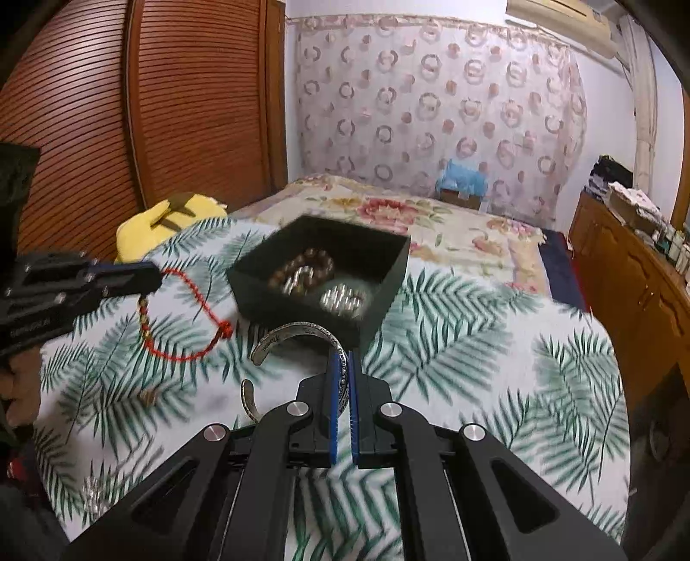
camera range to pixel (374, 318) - 0.21 meters
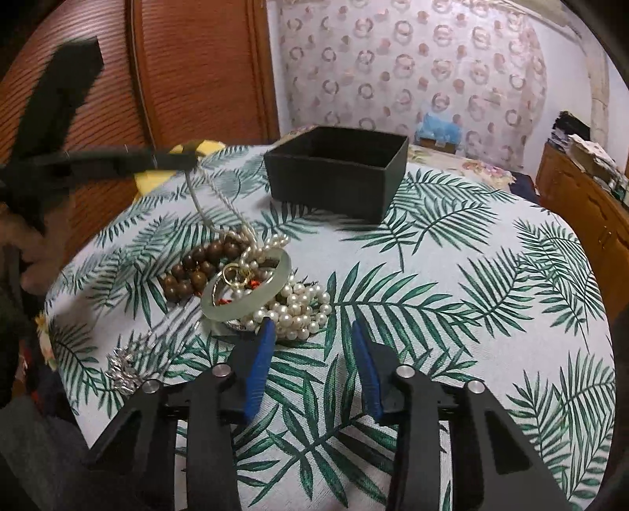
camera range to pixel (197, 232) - 0.24 meters
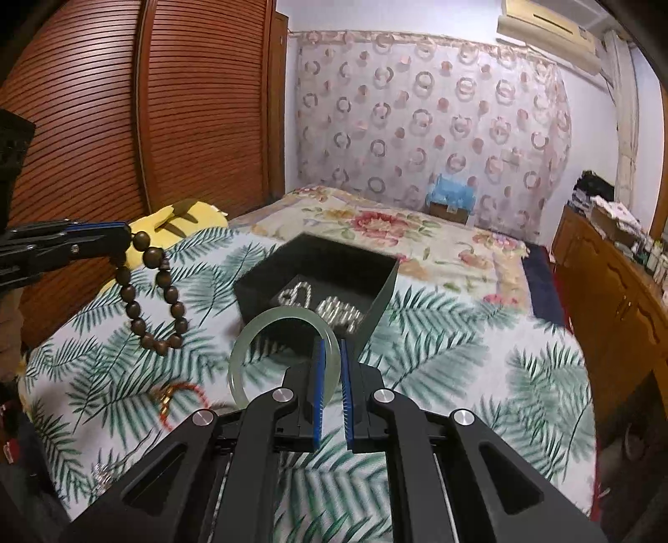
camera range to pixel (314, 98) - 1.80 meters
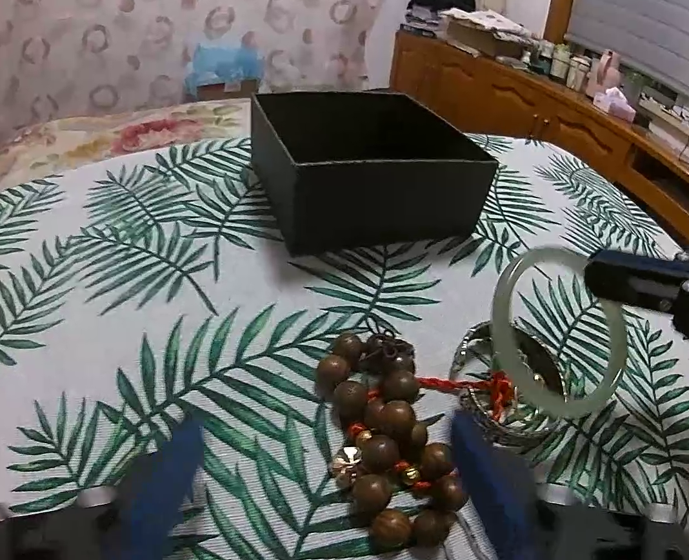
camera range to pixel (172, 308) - 0.18 meters
